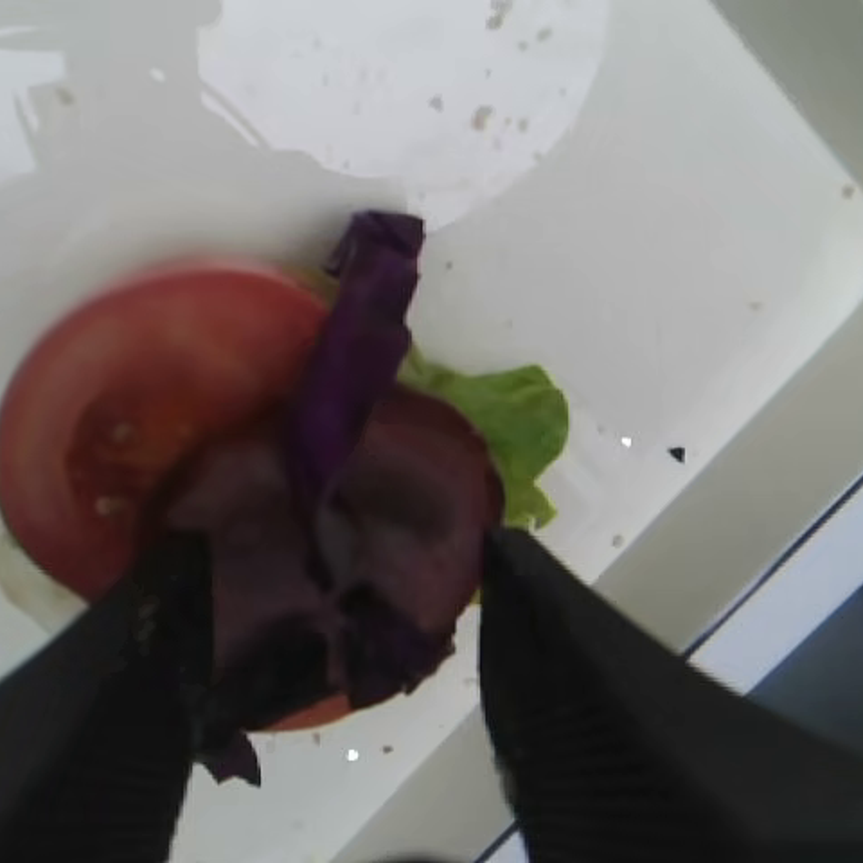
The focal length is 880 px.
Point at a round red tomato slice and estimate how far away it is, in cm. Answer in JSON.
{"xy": [182, 355], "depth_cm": 13.0}
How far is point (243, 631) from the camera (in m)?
0.143
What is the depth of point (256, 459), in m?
0.133
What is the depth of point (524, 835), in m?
0.101
